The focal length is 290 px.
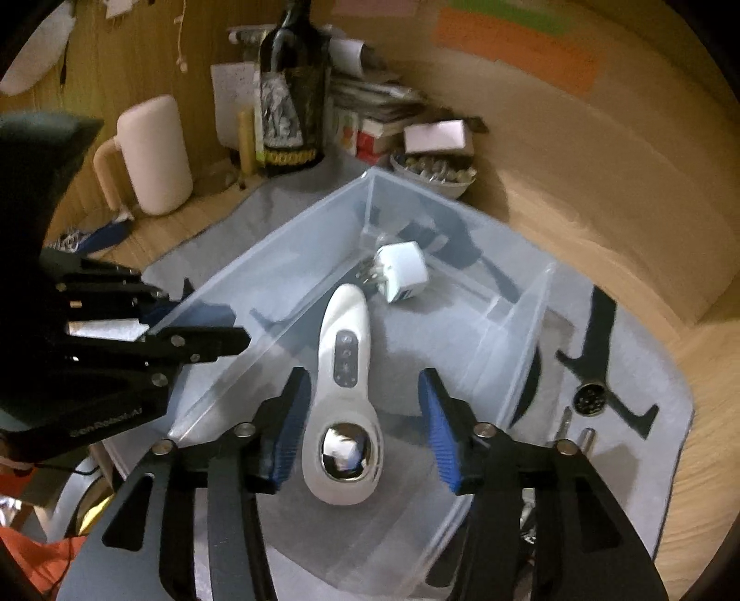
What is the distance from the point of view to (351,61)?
22.1 cm

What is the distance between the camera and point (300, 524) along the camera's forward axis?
0.12m

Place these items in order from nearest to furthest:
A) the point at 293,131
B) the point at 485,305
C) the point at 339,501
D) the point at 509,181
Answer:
the point at 339,501
the point at 485,305
the point at 293,131
the point at 509,181

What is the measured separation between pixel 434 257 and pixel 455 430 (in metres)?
0.18

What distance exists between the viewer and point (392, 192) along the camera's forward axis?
214mm

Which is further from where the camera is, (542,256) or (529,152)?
(529,152)

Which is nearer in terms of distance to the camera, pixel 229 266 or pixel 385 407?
pixel 229 266

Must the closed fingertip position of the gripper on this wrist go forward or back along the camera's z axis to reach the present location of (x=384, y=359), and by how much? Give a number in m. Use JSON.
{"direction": "forward", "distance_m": 0.068}

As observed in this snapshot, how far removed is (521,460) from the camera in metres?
0.06

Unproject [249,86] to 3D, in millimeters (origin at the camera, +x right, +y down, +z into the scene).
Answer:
(-157, -298, 278)

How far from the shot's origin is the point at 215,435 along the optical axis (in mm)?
150

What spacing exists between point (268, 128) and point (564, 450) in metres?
0.34

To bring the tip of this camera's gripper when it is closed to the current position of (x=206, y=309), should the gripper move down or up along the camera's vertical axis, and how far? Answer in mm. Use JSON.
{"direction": "up", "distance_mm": 34}

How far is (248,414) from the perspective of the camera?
0.531 feet

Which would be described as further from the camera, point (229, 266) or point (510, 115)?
point (510, 115)

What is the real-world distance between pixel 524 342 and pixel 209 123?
477 millimetres

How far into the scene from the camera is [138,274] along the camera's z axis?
0.13 m

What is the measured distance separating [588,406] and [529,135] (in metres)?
0.31

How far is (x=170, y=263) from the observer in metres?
0.23

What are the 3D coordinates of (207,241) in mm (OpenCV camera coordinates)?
(-161, -65, 254)

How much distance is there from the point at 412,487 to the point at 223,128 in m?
0.50

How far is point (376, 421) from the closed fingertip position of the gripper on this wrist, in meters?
0.03

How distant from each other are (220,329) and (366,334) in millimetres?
93

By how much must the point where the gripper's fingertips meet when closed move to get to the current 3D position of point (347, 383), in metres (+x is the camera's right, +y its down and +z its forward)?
(-0.011, 0.009, 0.030)

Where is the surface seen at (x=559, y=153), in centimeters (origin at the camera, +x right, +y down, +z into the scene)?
(23.7, -18.4, 24.9)

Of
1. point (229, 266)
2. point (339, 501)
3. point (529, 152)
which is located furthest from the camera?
point (529, 152)

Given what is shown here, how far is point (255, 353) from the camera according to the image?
18.9 centimetres
